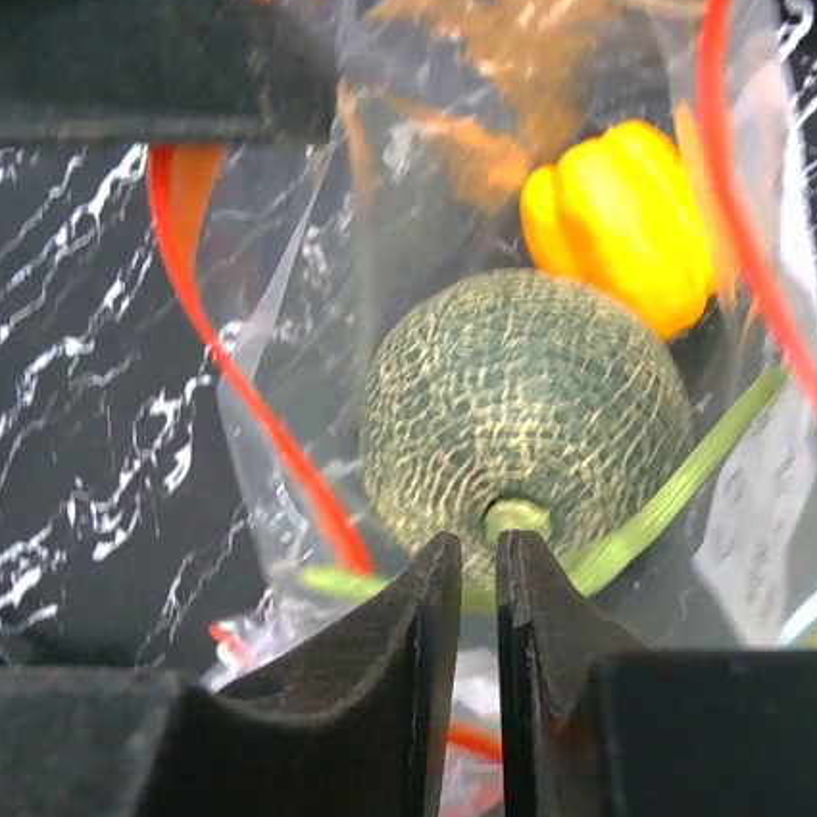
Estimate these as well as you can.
How far do I shift left or right to line up with the pepper at [610, 216]?
Right 1.7 in.
Question for the scene: gripper goes 10 in ahead in its facing direction — is the pepper at [610, 216] still beyond it? Reply YES or NO.
NO.
